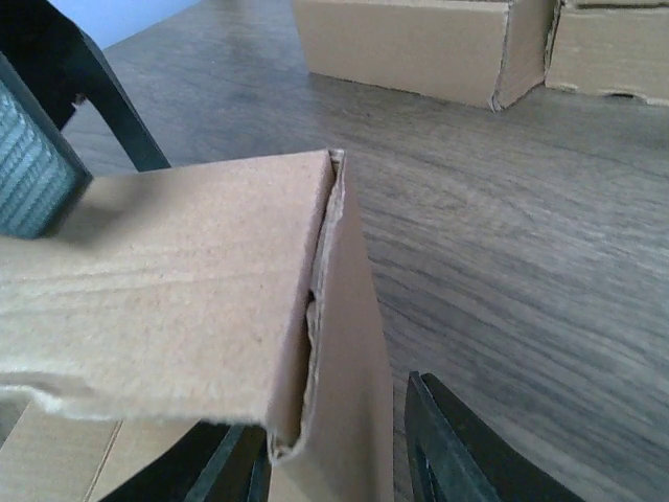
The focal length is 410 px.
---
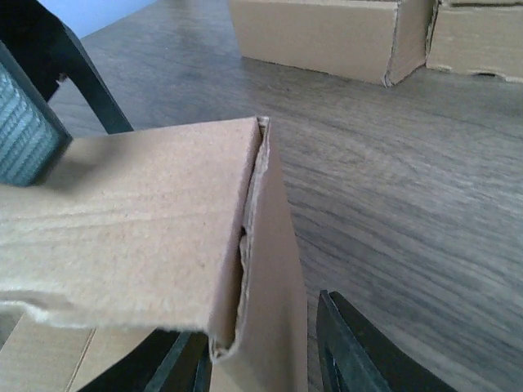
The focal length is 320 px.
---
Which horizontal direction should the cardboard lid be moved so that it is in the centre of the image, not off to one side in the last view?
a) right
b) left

a

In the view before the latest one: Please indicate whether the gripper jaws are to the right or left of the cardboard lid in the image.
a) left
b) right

b

